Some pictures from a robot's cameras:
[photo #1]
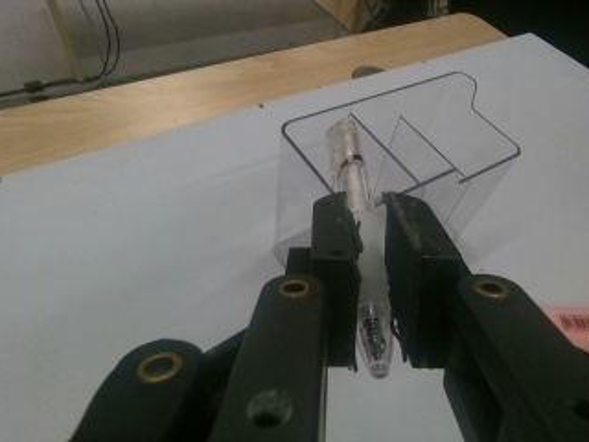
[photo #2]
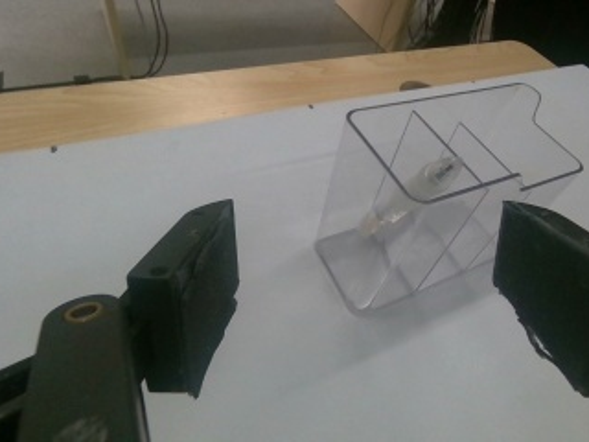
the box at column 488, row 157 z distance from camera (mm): 216
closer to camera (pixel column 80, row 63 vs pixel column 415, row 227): pixel column 415, row 227
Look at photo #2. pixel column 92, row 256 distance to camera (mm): 239
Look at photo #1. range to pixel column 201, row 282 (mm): 249
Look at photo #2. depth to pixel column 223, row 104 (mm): 380
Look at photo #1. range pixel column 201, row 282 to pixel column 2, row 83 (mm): 1565
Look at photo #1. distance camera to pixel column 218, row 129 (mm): 334
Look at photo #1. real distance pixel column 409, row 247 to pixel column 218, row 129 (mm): 279
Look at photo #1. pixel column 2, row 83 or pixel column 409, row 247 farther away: pixel column 2, row 83
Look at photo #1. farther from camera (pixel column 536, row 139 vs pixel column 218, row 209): pixel column 536, row 139
